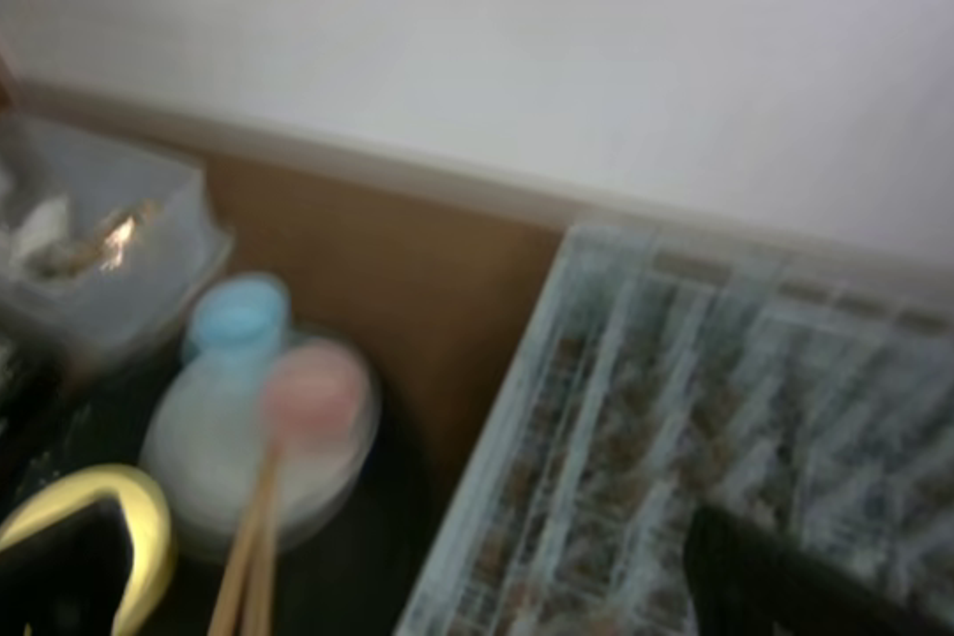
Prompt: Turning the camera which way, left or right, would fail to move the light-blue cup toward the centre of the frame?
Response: right

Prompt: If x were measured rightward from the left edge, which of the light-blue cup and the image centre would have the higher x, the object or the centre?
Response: the centre

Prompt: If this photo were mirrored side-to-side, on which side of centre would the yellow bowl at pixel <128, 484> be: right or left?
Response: right

